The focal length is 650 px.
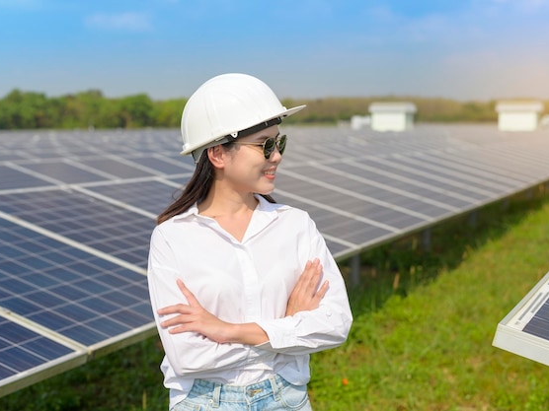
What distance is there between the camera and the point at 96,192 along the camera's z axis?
7732 millimetres

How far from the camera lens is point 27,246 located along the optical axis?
5545 mm

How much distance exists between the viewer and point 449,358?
23.9 feet

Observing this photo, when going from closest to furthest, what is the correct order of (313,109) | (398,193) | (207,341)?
(207,341) → (398,193) → (313,109)

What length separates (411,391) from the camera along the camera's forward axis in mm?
6487

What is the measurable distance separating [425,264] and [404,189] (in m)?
1.43

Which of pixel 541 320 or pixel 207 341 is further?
pixel 541 320

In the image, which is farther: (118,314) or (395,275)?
(395,275)

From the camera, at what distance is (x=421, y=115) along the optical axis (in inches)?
3042

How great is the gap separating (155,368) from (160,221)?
496cm

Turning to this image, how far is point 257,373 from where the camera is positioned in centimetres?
258

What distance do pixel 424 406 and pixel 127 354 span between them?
351cm

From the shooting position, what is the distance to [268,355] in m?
2.58

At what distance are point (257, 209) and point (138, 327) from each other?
6.63 feet

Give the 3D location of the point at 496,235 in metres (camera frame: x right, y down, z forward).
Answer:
(4.67, 0.62, 13.88)

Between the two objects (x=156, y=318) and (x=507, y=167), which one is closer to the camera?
(x=156, y=318)

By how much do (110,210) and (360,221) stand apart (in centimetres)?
302

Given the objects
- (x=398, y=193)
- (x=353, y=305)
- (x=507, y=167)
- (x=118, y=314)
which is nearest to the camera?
(x=118, y=314)

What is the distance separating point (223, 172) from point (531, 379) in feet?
17.3

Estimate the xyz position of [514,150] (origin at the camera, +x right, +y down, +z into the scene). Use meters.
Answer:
(7.26, -1.67, 19.90)

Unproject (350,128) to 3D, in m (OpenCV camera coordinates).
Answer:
(4.21, -4.30, 36.61)

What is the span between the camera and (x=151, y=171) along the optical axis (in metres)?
9.97

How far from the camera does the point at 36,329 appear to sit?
4.12m
